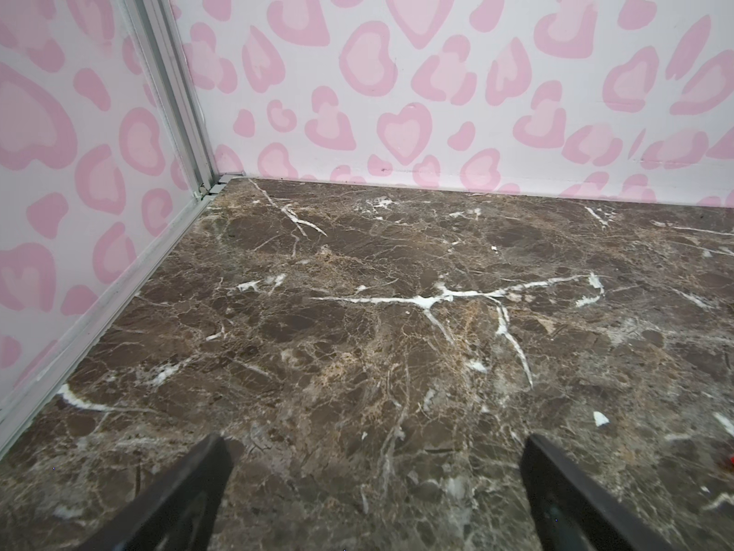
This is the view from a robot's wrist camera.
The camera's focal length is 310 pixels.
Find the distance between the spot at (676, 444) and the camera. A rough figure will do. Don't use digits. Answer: Nineteen centimetres.
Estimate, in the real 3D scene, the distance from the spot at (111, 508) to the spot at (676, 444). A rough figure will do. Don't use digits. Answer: Thirty-four centimetres.
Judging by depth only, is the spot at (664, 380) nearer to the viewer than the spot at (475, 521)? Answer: Nope.
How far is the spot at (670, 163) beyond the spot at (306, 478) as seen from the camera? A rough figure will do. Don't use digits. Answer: Twenty-three centimetres.
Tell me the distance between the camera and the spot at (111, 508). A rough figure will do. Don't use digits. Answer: Seventeen centimetres.
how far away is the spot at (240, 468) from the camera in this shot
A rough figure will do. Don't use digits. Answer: Eighteen centimetres.
